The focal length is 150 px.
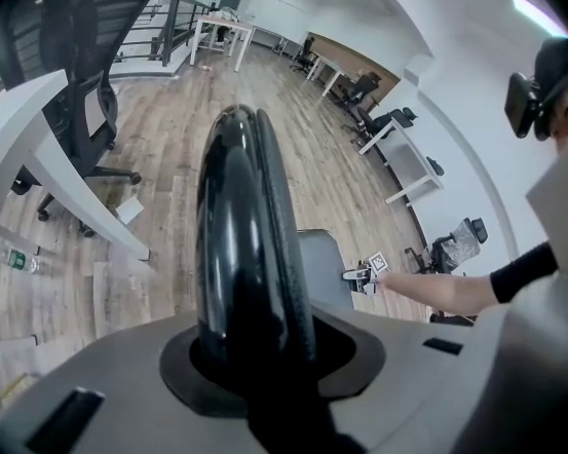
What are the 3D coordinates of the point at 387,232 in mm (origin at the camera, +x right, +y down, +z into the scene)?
(1241, 65, 1706)

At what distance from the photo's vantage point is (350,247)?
1.279m

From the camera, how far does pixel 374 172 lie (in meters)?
2.229

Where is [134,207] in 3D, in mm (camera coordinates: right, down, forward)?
(-786, -104, 611)

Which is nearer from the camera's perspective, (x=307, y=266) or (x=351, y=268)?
(x=307, y=266)

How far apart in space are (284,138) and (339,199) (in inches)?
32.00

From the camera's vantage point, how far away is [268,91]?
178.0 cm

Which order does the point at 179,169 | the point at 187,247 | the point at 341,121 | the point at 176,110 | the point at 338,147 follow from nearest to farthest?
the point at 187,247 < the point at 179,169 < the point at 176,110 < the point at 338,147 < the point at 341,121

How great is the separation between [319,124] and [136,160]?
2.199 metres

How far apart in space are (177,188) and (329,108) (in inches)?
124.34

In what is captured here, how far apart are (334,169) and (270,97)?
1.323 meters

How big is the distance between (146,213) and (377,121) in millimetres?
3323

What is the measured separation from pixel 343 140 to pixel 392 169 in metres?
1.278

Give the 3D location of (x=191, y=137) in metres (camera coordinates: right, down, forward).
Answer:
(-0.670, -0.673, 0.944)

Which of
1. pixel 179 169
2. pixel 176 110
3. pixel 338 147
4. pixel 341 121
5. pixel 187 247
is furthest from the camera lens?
pixel 341 121

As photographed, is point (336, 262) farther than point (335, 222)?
No

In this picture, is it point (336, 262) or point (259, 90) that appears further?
point (259, 90)

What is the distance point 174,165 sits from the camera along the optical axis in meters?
0.810

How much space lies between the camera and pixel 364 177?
6.365 feet

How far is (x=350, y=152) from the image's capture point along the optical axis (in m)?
2.075

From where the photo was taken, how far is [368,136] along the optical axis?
237.2 centimetres

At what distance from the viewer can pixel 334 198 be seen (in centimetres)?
141.4

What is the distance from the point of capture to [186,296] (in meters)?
0.614
